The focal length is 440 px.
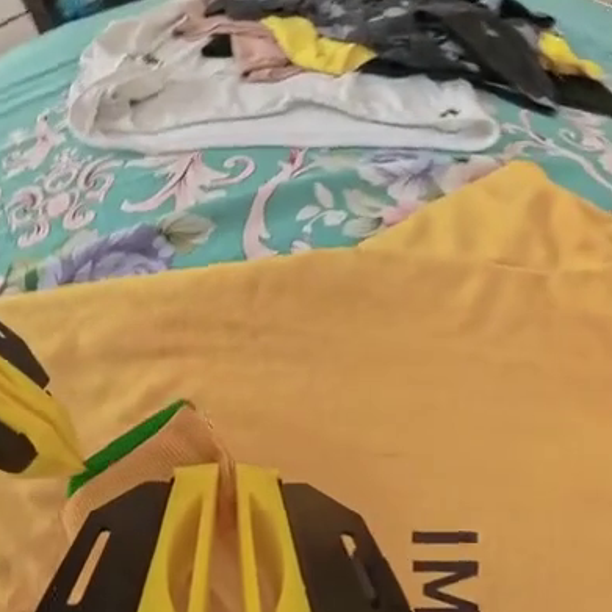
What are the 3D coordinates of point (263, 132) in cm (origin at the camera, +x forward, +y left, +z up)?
(39.8, 3.2, 15.7)

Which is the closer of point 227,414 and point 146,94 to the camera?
point 227,414

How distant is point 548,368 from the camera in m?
0.24

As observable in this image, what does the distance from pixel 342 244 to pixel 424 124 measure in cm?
18.2

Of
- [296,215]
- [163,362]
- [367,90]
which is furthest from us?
[367,90]

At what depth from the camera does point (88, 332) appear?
0.830 ft

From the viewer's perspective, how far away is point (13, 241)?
341 millimetres

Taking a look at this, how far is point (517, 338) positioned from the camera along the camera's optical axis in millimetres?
252

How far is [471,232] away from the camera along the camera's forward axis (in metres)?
0.29

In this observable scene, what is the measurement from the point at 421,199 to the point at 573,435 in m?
0.19

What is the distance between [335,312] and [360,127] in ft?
0.72

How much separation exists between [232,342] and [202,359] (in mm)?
19

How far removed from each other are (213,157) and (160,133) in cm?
7.6

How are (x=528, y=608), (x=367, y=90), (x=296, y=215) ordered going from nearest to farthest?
1. (x=528, y=608)
2. (x=296, y=215)
3. (x=367, y=90)

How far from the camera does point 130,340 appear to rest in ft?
0.82

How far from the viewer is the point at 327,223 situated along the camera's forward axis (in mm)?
318

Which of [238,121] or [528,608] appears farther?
[238,121]

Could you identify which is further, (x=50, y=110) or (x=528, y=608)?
(x=50, y=110)

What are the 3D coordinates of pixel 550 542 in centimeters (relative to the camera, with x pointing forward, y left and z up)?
(18.8, -13.2, -10.6)

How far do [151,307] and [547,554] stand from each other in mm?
261

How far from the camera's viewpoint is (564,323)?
0.836 feet

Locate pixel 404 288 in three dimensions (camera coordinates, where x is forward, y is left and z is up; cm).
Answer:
(26.5, -5.7, 1.2)

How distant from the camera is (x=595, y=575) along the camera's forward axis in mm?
178
